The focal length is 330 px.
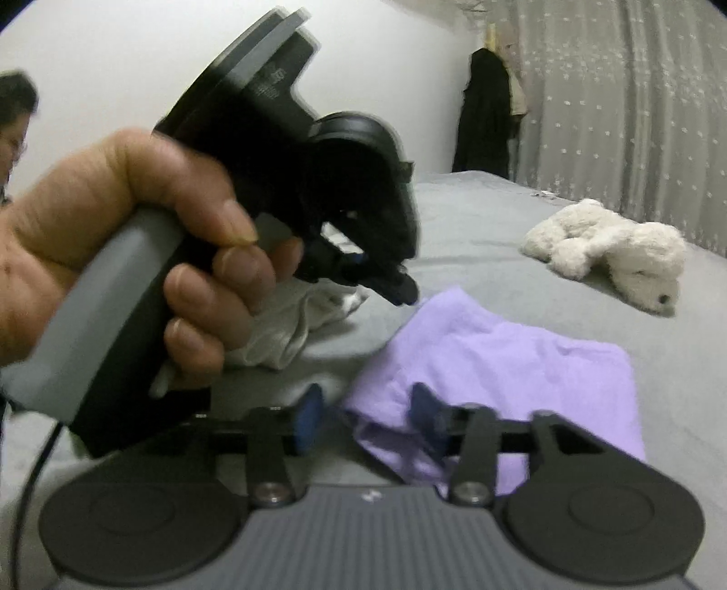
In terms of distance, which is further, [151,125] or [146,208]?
[151,125]

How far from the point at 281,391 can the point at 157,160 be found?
0.16 m

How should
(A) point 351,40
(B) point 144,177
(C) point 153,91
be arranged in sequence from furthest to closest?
(A) point 351,40 → (C) point 153,91 → (B) point 144,177

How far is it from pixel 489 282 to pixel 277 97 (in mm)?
337

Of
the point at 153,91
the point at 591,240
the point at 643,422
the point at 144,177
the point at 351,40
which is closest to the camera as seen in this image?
the point at 144,177

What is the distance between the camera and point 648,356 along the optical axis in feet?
0.82

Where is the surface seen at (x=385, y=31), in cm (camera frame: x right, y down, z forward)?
(9.9, -181.6, 163.6)

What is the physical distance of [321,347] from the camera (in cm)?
25.9

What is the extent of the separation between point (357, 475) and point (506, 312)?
231 mm

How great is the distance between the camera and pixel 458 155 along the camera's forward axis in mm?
2478

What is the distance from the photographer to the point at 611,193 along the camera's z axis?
190.1cm

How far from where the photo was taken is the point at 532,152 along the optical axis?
7.535ft

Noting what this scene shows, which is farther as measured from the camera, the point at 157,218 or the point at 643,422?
the point at 643,422

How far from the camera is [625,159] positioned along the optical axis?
1.72 meters

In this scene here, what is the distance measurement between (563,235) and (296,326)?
17.95 inches

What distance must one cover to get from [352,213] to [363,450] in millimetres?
123

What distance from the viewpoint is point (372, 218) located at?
0.14 m

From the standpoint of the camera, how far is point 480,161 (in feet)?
7.95

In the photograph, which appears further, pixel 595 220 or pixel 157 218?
pixel 595 220

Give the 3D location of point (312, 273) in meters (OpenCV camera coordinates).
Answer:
(-0.036, -0.024, 0.208)

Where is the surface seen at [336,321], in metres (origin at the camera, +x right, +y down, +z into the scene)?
(-0.029, 0.008, 0.293)

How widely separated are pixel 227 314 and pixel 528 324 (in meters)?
0.28

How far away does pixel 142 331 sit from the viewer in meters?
0.08
